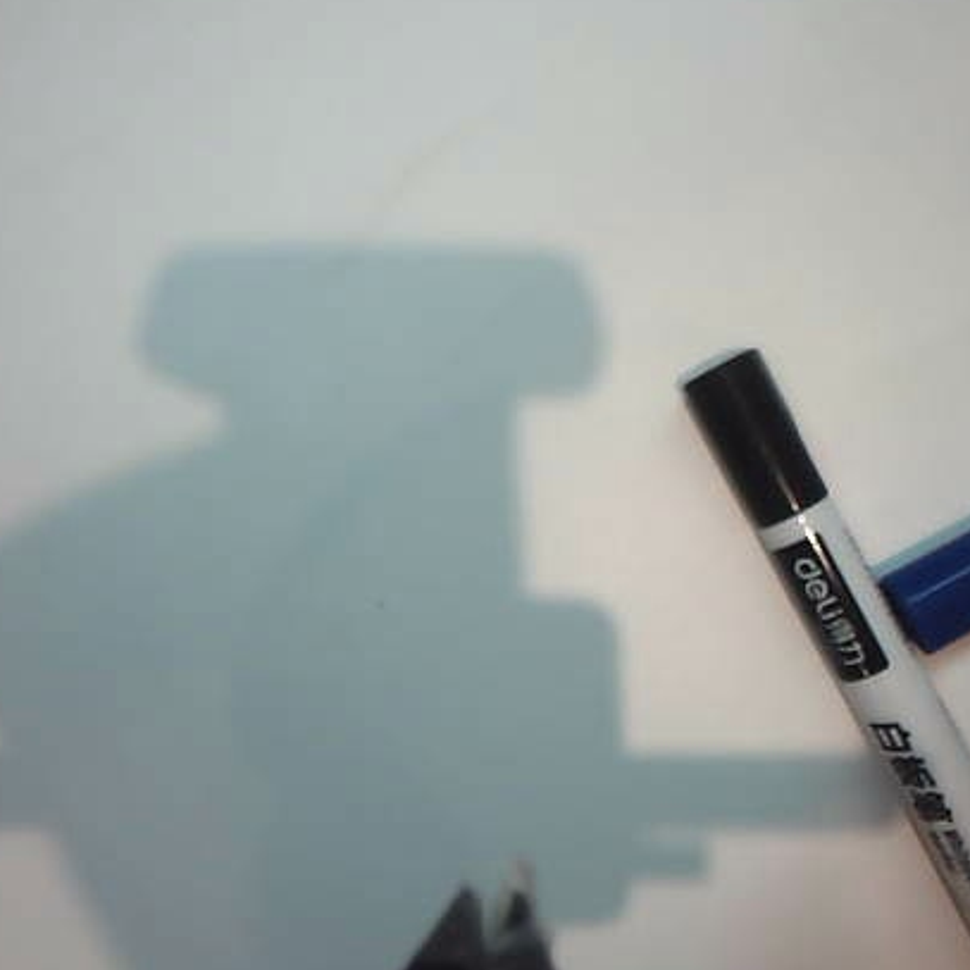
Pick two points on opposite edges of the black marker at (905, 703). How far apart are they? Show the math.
Real span ~ 1.5 cm
Opposite edges: (862, 727), (935, 688)
Apparent span = sqrt((935 - 862)**2 + (727 - 688)**2) = 83 px
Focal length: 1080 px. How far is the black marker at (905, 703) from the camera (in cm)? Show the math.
Depth = focal length * real span / apparent span = 1080 * 1.5 / 83 = 19.5 cm
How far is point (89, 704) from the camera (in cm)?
21.5
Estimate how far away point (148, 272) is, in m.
0.212
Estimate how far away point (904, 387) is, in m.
0.210
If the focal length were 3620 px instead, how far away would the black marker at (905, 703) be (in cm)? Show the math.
Depth = focal length * real span / apparent span = 3620 * 1.5 / 83 = 65.4 cm
